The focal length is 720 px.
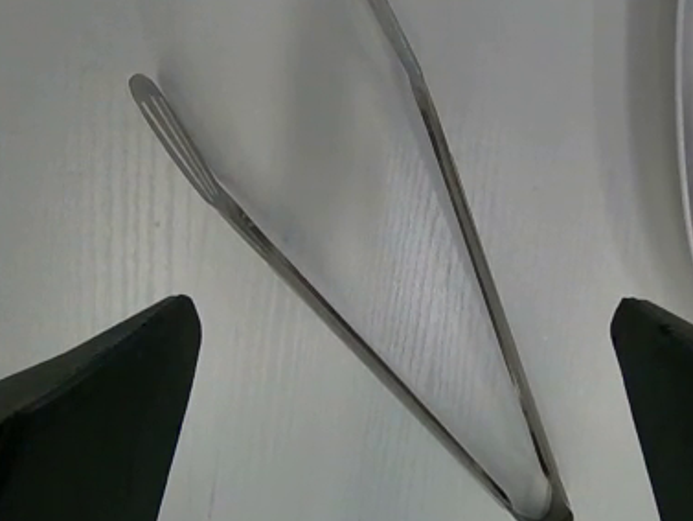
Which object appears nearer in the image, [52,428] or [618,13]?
[52,428]

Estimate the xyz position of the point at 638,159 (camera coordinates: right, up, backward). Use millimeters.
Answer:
(132, 46, -311)

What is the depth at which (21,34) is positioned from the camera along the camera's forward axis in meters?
0.286

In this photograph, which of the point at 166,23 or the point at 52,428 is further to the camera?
the point at 166,23

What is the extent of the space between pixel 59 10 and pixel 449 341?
0.210 meters

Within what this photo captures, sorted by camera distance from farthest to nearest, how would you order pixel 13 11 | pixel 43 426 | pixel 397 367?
pixel 397 367
pixel 13 11
pixel 43 426

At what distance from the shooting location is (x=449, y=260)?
315 mm

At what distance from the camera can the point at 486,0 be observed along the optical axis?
29.4 cm

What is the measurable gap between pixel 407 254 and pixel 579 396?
0.108 m

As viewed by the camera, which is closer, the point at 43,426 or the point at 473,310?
the point at 43,426

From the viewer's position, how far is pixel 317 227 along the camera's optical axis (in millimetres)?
308

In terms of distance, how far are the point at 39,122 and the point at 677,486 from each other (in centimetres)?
26.6

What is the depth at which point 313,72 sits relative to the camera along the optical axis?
29.6 centimetres

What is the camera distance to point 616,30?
0.981ft

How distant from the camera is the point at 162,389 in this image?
0.437 feet

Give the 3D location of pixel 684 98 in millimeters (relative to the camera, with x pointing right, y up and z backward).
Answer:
(145, 69, -290)

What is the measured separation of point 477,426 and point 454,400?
0.055ft

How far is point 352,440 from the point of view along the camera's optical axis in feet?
1.078

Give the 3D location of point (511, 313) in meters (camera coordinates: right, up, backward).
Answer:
(0.075, -0.024, -0.322)

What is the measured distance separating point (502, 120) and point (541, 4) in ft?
0.171

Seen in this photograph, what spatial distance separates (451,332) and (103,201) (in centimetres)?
15.7

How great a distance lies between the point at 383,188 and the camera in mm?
307

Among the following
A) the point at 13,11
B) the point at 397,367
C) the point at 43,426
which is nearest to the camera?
the point at 43,426
